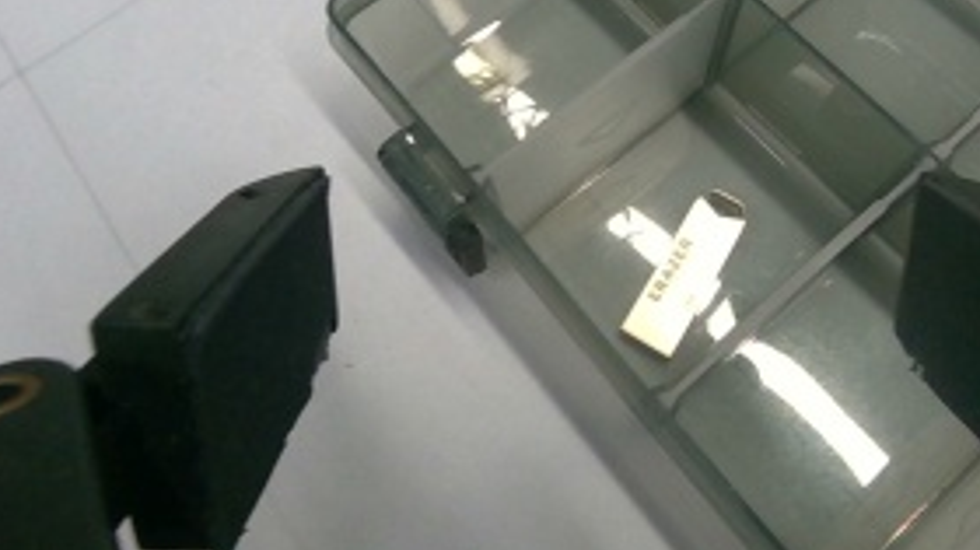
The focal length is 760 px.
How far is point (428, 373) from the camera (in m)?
0.163
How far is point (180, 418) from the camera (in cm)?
6.6
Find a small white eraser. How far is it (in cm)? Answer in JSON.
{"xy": [684, 275], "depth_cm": 16.2}
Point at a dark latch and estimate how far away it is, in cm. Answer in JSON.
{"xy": [442, 194], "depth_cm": 13.9}
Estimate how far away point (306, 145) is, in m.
0.183
